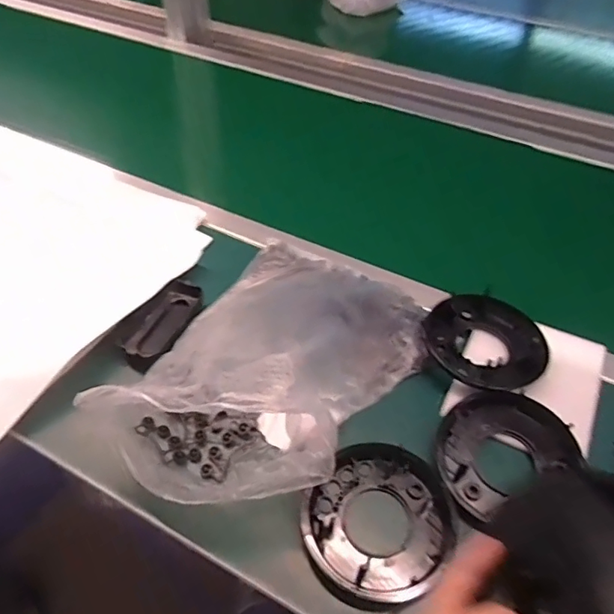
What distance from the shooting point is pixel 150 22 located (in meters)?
1.165

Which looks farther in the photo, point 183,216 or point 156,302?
point 183,216

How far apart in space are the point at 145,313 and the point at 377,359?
26.7 cm

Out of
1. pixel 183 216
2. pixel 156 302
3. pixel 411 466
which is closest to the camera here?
pixel 411 466

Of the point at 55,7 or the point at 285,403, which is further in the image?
the point at 55,7

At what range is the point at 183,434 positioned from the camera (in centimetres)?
50.7

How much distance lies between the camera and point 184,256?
0.657 meters

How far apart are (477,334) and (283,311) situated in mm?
238

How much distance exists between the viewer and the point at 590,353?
563mm

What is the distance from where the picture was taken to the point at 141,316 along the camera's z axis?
1.941ft

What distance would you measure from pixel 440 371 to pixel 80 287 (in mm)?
437

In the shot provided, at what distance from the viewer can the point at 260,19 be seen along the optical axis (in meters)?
1.553

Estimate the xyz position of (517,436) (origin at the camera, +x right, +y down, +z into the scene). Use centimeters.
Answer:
(20.1, 12.4, 49.8)

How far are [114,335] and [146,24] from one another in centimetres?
90.2

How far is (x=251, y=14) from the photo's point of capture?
5.071 feet

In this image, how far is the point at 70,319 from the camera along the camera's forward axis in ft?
1.937

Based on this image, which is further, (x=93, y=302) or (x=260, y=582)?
(x=93, y=302)

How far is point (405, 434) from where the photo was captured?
0.591 m

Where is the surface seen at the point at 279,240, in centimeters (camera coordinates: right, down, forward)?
(-3.6, -8.6, 68.3)

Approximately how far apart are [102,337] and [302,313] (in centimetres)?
24.2

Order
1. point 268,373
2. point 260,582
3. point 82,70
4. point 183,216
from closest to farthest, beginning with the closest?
point 268,373
point 260,582
point 183,216
point 82,70

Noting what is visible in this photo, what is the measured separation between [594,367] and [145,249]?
1.812 feet

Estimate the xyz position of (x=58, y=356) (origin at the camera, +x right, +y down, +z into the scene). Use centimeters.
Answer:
(-26.4, 5.3, 55.6)
